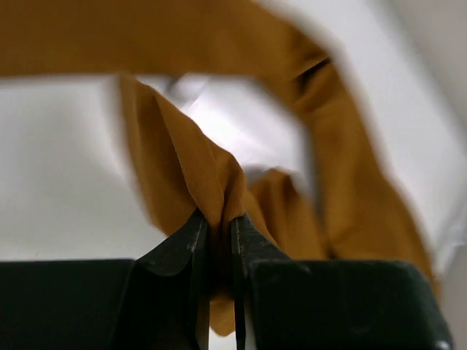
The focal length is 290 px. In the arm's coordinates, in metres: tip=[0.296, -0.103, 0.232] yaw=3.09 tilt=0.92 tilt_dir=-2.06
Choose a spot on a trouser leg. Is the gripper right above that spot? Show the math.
Trouser leg: at (197, 175)
Spot straight below the gripper: (142, 180)
Gap right in the image ≈ -0.017 m, after correcting for the viewing angle (in raw pixels, the point is right of the landing spot)
Gap up in the image ≈ 0.019 m
Image right, in the arm's axes = (cos(yaw), sin(yaw)) = (cos(3.09), sin(3.09)) = (-0.999, 0.052)
Image up, in the arm's axes = (-sin(yaw), cos(yaw)) = (-0.052, -0.999)
Move = gap right × image right + gap up × image up = -0.017 × (-0.999, 0.052) + 0.019 × (-0.052, -0.999) = (0.016, -0.020) m
New position = tip + move = (0.296, -0.103) + (0.016, -0.020) = (0.312, -0.123) m
Length of the move = √(0.016² + (-0.020)²) = 0.026 m
Lined up (within 0.02 m)? 0.026 ≥ 0.02, so no
